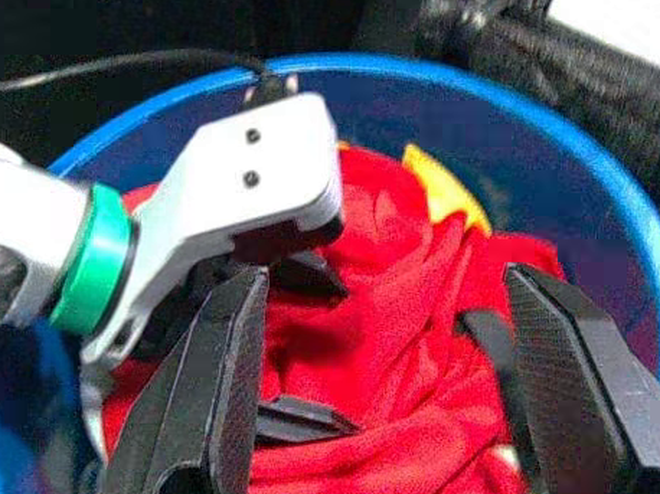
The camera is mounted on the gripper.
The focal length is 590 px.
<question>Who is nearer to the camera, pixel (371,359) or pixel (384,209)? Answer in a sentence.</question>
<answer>The nearer to the camera, of pixel (371,359) and pixel (384,209), is pixel (371,359).</answer>
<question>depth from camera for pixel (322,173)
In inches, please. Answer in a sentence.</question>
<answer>The distance from the camera to pixel (322,173) comes out to 7.0 inches.</answer>
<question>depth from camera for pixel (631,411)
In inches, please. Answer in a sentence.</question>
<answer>Pixel (631,411) lies at roughly 2.8 inches from the camera.</answer>
